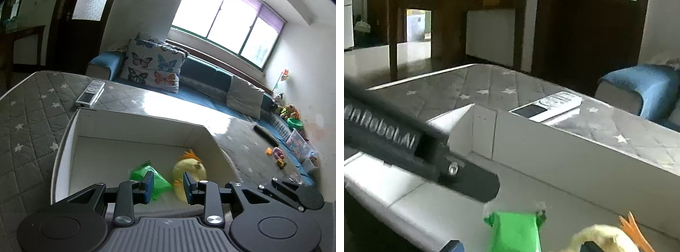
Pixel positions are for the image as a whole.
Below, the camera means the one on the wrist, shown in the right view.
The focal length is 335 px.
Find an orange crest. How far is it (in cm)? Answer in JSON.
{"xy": [636, 235], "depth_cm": 24.5}
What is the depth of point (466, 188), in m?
0.16
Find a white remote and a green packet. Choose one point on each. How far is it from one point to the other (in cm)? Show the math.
White remote: at (548, 107), depth ≈ 53.9 cm
Green packet: at (515, 242), depth ≈ 24.9 cm
Offset in the image plane ≈ 16.3 cm
Depth offset = 53.9 - 24.9 = 29.0 cm
Total distance = sqrt(offset in the image plane^2 + depth offset^2) = sqrt(16.3^2 + 29.0^2) = 33.3 cm
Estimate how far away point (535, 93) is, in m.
0.64
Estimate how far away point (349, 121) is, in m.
0.09
